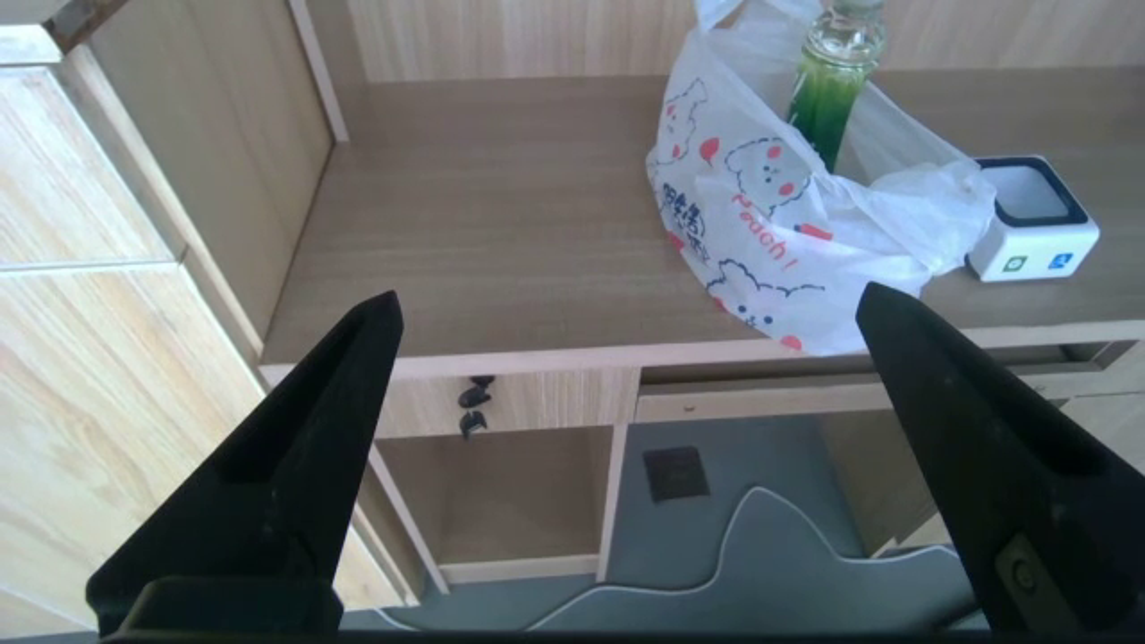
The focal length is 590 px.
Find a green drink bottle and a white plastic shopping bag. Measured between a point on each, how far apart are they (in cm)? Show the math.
Green drink bottle: at (829, 90), depth ≈ 51.0 cm
White plastic shopping bag: at (770, 233), depth ≈ 43.7 cm
Difference across the image ≈ 15.9 cm
Depth difference = 51.0 - 43.7 = 7.3 cm
Straight-line distance = √(difference across the image² + depth difference²) = √(15.9² + 7.3²) = 17.5 cm
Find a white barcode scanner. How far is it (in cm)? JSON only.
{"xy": [1029, 215], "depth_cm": 51.1}
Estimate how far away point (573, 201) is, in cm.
59.5
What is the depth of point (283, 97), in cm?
53.0
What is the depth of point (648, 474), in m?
1.160
